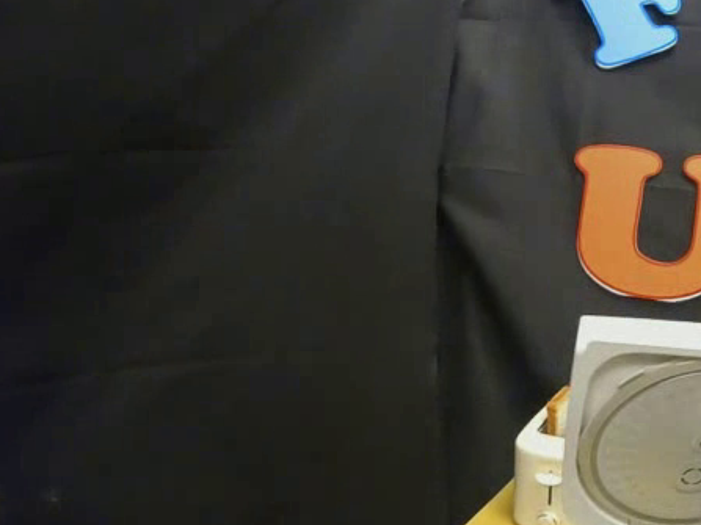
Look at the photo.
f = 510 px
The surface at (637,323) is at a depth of 11.7 inches.
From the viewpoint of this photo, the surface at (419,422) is 35.7 inches away.
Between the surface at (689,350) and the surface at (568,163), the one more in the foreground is the surface at (689,350).
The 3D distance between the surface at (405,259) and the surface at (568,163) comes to 13.6 inches.
